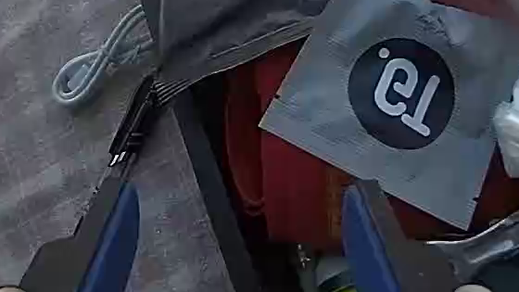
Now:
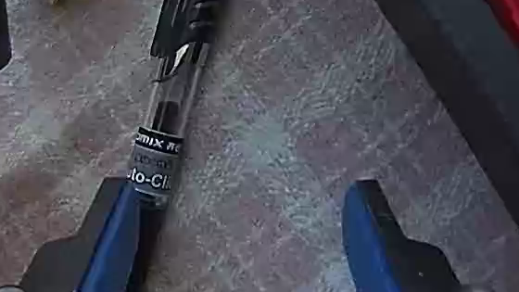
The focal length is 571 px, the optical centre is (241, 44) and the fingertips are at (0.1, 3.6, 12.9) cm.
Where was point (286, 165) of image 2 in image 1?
[162, 219]
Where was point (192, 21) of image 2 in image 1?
[127, 141]
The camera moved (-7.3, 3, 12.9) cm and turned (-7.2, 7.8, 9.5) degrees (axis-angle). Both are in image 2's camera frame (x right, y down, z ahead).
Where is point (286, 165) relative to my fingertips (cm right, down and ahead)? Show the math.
Match in image 1: (162, 219)
Lens distortion: small
Without the rotation = (162, 219) rotated by (7.2, -7.8, -9.5) degrees = (109, 163)
Disparity in x = 109 - 286 = -177 px
Pixels from centre = 109 - 241 = -132 px
Depth = (focal length * move right - pixels from centre * move ahead) / disparity = (571 * (-7.3) - (-132) * 12.9) / (-177) = (-4168.3 - (-1702.8)) / (-177) = -2465.5 / (-177) = 13.9 cm
Right of the camera = (x - centre x) * depth / focal length = (286 - 241) * 13.9 / 571 = 1.1 cm
Down from the camera = (y - centre y) * depth / focal length = (165 - 44) * 13.9 / 571 = 2.9 cm
Offset = (right, down, depth) - fingertips = (1.1, 2.9, 13.9) - (0.1, 3.6, 12.9) = (1.0, -0.7, 1.0) cm
Between the fingers? maybe
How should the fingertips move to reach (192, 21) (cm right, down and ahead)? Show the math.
Match in image 1: (127, 141)
Lens distortion: small
Without the rotation = (127, 141) rotated by (7.2, -7.8, -9.5) degrees = (58, 95)
Disparity in x = 58 - 192 = -134 px
Pixels from centre = 58 - 241 = -183 px
Depth = (focal length * move right - pixels from centre * move ahead) / disparity = (571 * (-7.3) - (-183) * 12.9) / (-134) = (-4168.3 - (-2360.7)) / (-134) = -1807.6 / (-134) = 13.5 cm
Right of the camera = (x - centre x) * depth / focal length = (192 - 241) * 13.5 / 571 = -1.2 cm
Down from the camera = (y - centre y) * depth / focal length = (21 - 44) * 13.5 / 571 = -0.5 cm
Offset = (right, down, depth) - fingertips = (-1.2, -0.5, 13.5) - (0.1, 3.6, 12.9) = (-1.3, -4.1, 0.6) cm
Between the fingers? no
